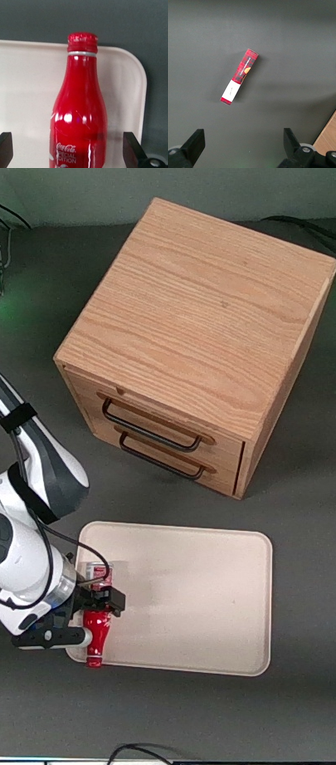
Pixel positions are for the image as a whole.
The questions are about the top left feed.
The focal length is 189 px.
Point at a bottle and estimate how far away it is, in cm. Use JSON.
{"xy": [79, 115], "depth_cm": 15.7}
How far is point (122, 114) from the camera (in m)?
0.195
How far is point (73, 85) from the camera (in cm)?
16.6
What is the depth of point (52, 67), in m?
0.214
